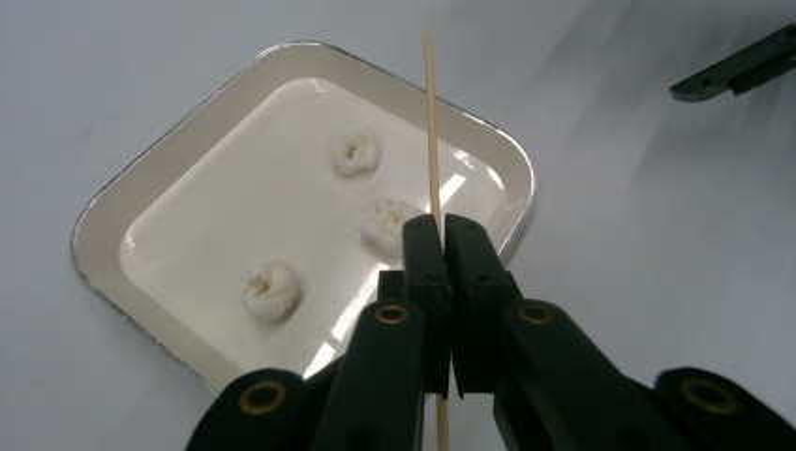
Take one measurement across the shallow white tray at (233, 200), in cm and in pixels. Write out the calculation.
Physical size ≈ 15.0 cm
Edges: (162, 343), (382, 72)
Apparent size = sqrt((382 - 162)^2 + (343 - 72)^2) = 349 px
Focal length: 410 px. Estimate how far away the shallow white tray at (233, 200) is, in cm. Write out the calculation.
Depth = focal length * physical size / apparent size = 410 * 15.0 / 349 = 17.6 cm
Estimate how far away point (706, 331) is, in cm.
16.2
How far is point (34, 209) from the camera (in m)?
0.184
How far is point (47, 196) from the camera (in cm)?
18.7
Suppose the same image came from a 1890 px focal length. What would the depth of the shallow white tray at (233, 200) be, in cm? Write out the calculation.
Depth = focal length * physical size / apparent size = 1890 * 15.0 / 349 = 81.2 cm
